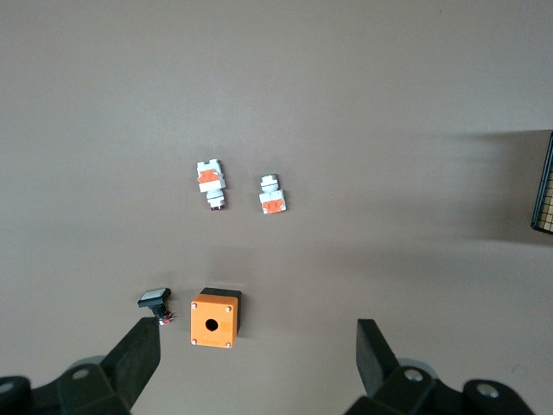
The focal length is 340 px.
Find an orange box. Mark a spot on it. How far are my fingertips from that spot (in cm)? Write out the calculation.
Where the fingertips would meet: pixel (258, 337), depth: about 16.4 cm
Orange box: pixel (216, 307), depth: about 54.9 cm
Ahead = object depth - fingertip depth = 54.9 - 16.4 = 38.5 cm
Right of the fingertips: about -9.3 cm
Down from the fingertips: about 9.5 cm
Total distance = sqrt(ahead^2 + right^2 + down^2) = sqrt(38.5^2 + (-9.3)^2 + 9.5^2) = 40.7 cm
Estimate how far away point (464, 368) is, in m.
0.585
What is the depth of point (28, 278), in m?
0.645
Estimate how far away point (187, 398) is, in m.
0.651
